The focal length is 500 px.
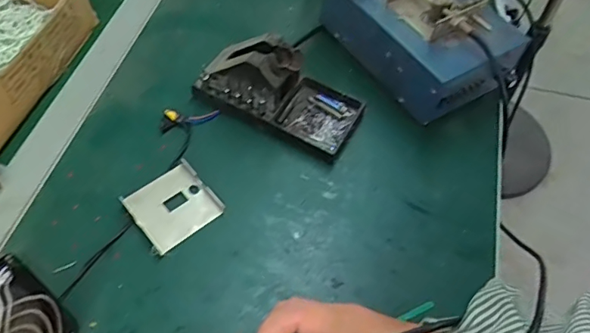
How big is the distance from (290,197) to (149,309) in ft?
0.514

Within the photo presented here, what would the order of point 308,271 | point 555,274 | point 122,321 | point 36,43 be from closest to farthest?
point 122,321
point 308,271
point 36,43
point 555,274

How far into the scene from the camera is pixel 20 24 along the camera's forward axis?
0.551m

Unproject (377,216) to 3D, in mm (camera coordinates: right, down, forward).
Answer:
(72, 44, 457)

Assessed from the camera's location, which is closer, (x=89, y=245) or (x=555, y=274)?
(x=89, y=245)

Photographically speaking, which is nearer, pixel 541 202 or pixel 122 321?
pixel 122 321

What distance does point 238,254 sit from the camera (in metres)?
0.429

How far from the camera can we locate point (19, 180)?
1.461 ft

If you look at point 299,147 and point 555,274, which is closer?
point 299,147

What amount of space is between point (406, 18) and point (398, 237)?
0.221 metres

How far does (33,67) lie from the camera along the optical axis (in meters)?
0.475

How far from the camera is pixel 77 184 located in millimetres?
451

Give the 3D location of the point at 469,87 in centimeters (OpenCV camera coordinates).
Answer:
(16.9, -7.8, 50.4)

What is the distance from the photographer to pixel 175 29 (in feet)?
1.955

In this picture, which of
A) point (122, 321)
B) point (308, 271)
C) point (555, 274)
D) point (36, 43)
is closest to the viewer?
point (122, 321)

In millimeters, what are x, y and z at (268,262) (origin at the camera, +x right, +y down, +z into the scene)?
(-23, 81, 426)

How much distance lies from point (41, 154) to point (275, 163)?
22.6cm

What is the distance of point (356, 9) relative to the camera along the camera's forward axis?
1.736 feet

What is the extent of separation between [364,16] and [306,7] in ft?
0.354

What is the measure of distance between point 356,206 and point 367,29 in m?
0.194

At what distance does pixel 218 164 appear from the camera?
0.468m

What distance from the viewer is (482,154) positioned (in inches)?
20.83

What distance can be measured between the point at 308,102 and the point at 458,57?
15.0 cm
